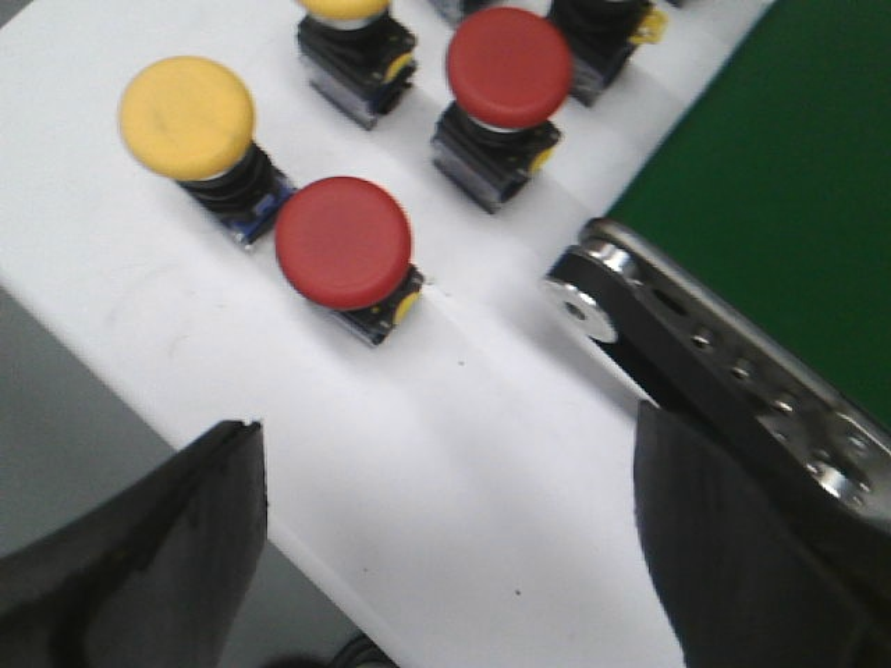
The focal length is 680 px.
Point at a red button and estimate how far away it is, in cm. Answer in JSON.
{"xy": [341, 228], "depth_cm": 19.0}
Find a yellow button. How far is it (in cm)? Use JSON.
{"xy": [187, 107], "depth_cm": 19.6}
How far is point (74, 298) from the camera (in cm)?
25.6
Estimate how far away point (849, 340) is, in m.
0.193
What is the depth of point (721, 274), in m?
0.195
